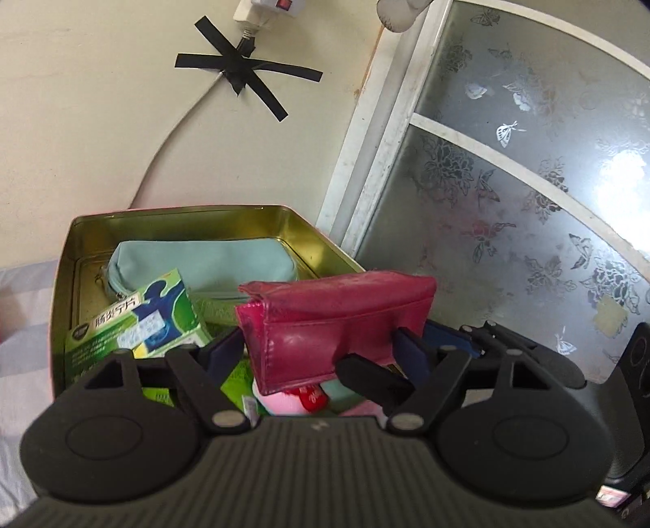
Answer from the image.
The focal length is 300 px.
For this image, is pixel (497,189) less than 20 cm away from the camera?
no

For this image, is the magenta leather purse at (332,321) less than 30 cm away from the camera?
yes

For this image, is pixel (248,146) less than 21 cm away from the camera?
no

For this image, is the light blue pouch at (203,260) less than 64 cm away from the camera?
yes

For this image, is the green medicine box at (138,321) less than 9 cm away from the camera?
no

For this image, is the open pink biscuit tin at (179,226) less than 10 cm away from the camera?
no

